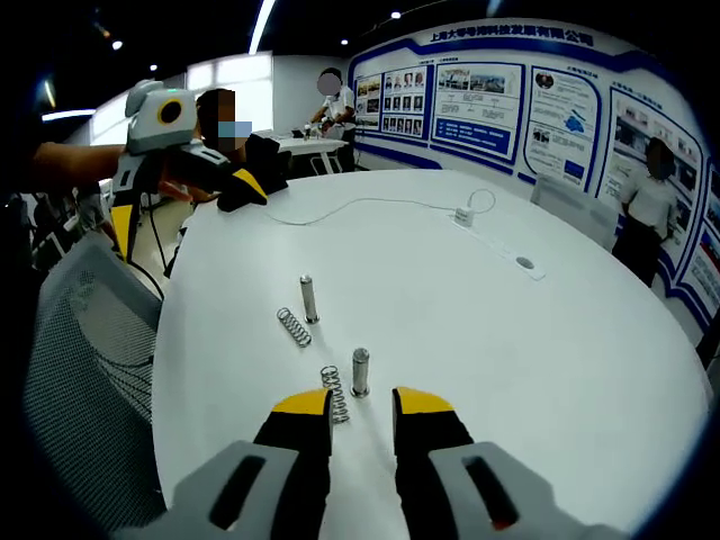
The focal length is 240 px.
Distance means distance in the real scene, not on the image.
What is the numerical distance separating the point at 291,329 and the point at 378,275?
0.476 ft

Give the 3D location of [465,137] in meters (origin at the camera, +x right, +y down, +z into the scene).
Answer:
(1.097, -1.526, 2.085)

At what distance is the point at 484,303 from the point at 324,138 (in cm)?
270.7

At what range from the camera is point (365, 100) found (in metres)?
3.39

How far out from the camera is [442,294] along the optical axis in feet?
0.98

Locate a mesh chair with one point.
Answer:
(84, 371)

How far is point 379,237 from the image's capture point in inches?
16.41

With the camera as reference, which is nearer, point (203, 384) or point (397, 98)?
point (203, 384)

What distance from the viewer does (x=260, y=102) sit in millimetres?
3152

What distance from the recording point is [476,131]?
1918 mm

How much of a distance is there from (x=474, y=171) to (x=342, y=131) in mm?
1516

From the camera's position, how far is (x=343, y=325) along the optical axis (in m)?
0.25

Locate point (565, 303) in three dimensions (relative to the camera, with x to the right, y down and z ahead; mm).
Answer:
(336, 42, 290)

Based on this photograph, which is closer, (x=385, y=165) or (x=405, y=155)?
(x=405, y=155)

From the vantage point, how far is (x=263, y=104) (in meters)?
3.19

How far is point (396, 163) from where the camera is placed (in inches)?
130.18

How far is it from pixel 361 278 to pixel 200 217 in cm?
49.3

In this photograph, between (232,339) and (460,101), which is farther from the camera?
(460,101)
